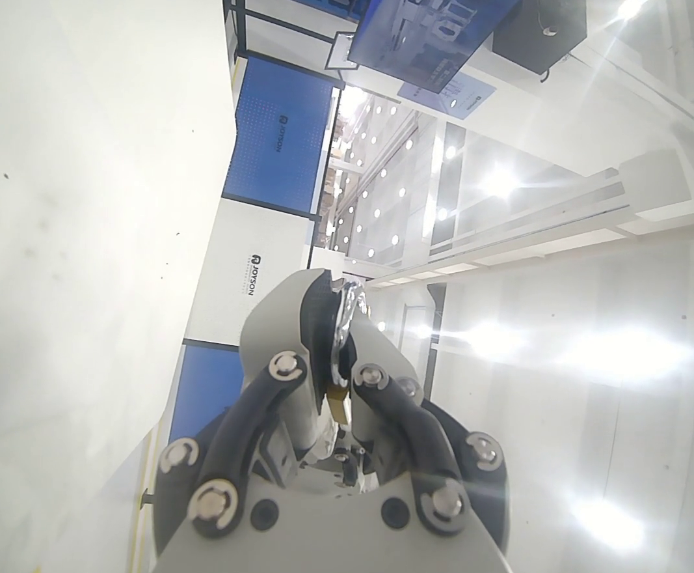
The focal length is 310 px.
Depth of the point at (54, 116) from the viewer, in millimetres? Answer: 150
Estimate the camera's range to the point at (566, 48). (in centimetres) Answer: 246.4
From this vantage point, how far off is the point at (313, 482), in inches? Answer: 7.8
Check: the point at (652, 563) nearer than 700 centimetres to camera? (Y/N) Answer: Y.
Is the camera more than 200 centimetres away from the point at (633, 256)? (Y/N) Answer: Y.
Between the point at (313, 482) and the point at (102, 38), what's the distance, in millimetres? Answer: 303
